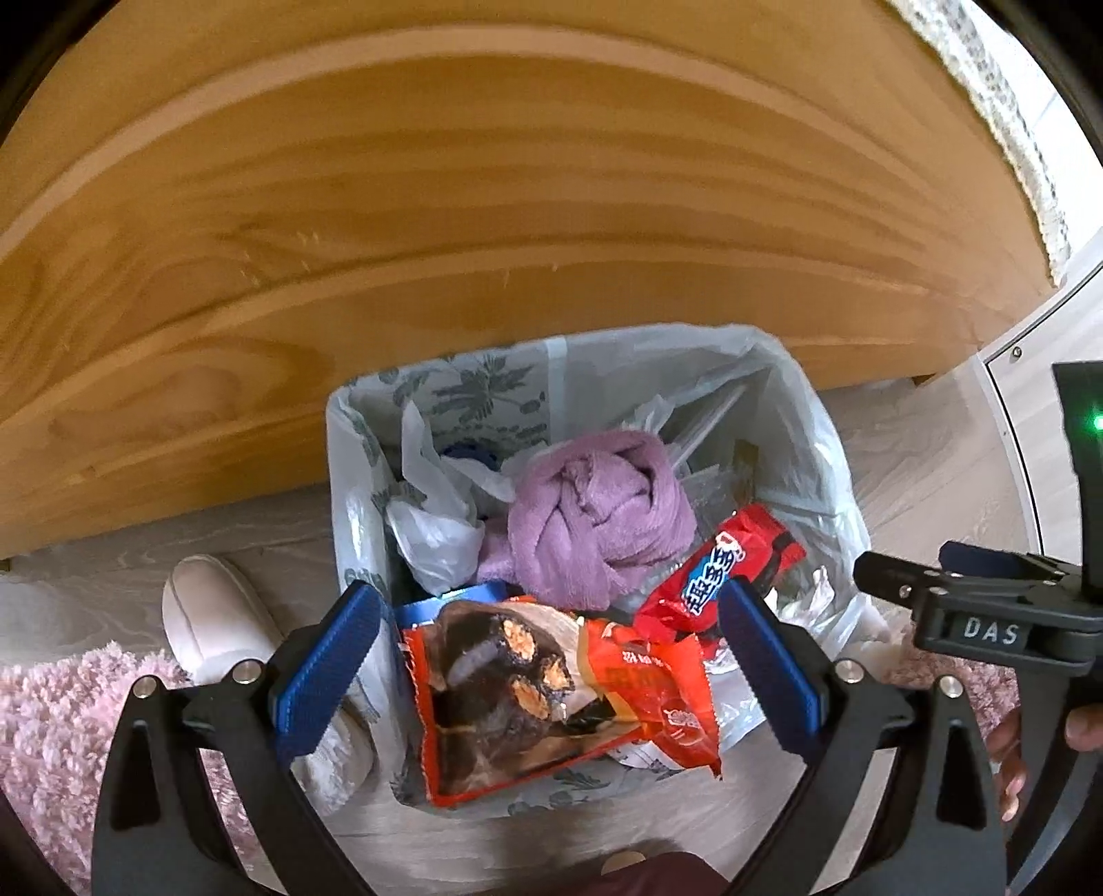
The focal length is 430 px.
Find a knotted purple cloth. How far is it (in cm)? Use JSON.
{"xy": [600, 517], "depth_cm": 17.6}
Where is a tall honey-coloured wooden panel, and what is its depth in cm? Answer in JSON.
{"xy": [483, 194], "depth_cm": 10.6}
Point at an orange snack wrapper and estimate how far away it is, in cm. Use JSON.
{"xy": [552, 697], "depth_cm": 14.8}
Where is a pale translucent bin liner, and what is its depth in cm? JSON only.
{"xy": [359, 442], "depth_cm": 17.5}
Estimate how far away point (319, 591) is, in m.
0.316
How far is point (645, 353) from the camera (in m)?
0.206
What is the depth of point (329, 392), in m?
0.181
